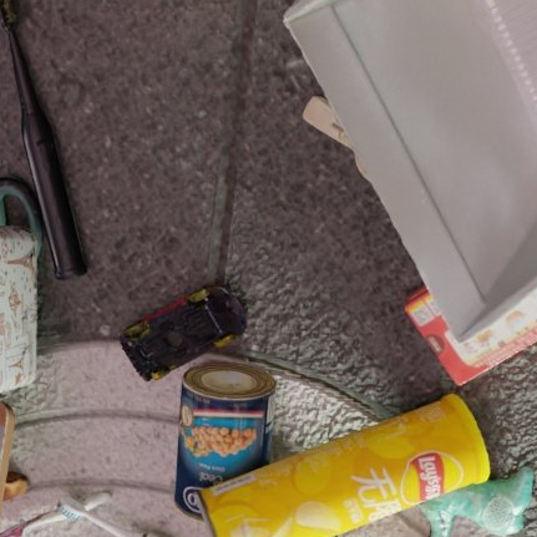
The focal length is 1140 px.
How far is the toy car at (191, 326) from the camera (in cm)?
89.8
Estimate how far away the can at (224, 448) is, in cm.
90.7
